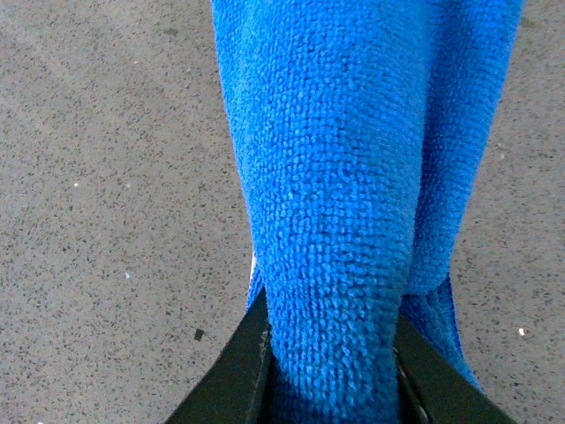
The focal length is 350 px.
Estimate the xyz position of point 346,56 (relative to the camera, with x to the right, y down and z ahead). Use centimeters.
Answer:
(1.3, -3.2, 7.0)

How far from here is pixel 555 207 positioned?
9.31 inches

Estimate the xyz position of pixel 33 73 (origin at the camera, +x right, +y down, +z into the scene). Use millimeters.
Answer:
(-226, -130, 317)

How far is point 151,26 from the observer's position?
1.031 ft

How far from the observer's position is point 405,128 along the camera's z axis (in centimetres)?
7.3

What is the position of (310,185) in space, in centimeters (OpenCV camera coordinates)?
(0.5, -0.6, 6.5)

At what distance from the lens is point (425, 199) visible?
9.4cm

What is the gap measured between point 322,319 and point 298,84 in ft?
0.149

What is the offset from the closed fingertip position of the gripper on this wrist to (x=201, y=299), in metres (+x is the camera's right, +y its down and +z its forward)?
(-0.066, 0.037, 0.148)

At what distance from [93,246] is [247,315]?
9.22 inches

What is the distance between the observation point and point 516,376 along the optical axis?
215 mm

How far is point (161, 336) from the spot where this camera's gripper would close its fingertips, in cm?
18.3

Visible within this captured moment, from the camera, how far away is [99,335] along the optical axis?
252 mm

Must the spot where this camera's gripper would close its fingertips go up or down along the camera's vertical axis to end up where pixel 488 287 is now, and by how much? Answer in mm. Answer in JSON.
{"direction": "down", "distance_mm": 25}

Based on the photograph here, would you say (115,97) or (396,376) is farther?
(115,97)

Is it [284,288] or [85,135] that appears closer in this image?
[284,288]

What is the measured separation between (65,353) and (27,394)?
36 mm

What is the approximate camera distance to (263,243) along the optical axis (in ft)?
0.231

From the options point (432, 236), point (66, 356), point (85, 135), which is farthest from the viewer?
point (85, 135)

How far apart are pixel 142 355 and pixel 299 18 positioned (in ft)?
0.796

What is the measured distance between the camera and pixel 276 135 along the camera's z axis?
70 mm

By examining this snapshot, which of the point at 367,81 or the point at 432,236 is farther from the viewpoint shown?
the point at 432,236

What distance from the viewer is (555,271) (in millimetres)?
227

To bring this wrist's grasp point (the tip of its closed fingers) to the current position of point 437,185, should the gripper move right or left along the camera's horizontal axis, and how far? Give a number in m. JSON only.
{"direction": "right", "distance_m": 0.033}

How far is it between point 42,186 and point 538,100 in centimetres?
39.1

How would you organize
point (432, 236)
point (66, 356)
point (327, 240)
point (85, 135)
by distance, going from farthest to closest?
point (85, 135), point (66, 356), point (432, 236), point (327, 240)
